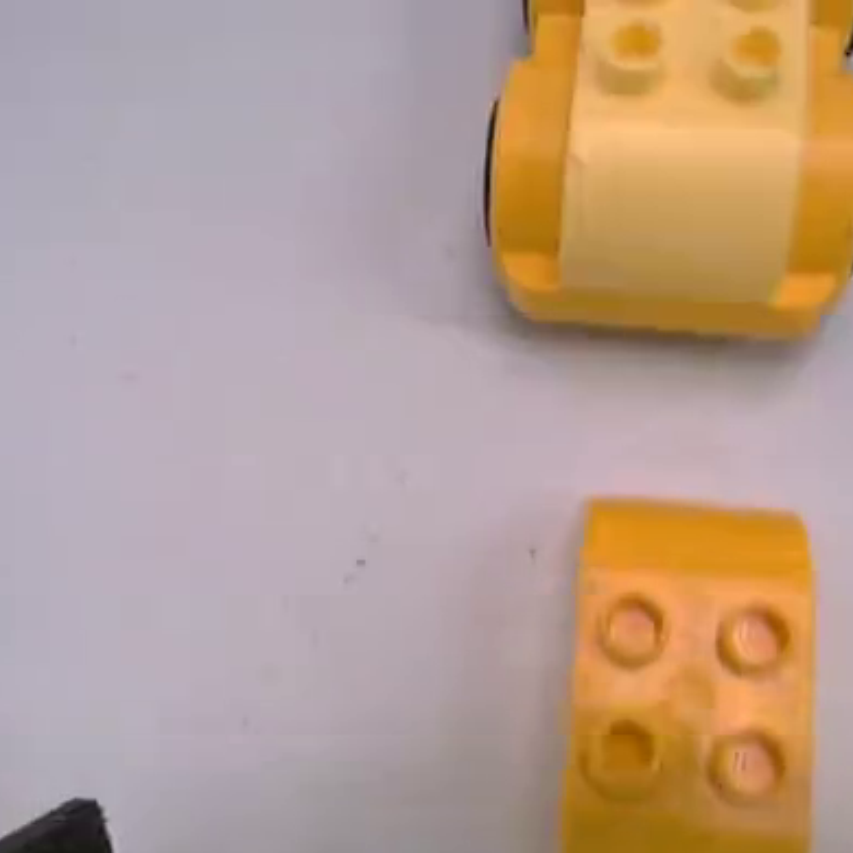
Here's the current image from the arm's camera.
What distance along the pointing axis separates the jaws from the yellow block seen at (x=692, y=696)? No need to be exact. Roughly 2 cm ahead of the tips.
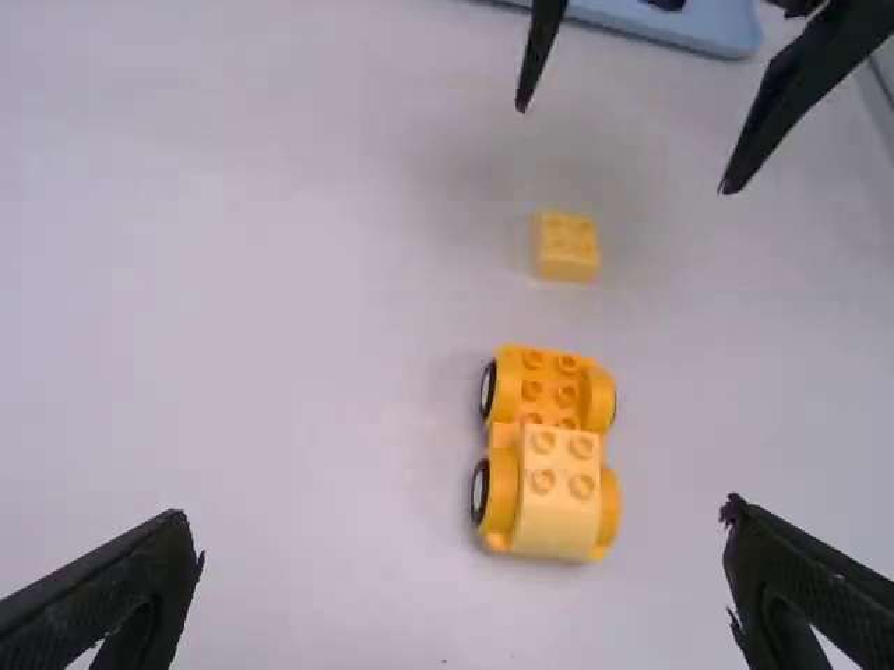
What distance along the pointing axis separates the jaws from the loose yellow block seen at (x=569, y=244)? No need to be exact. Roughly 23 cm ahead of the tips.
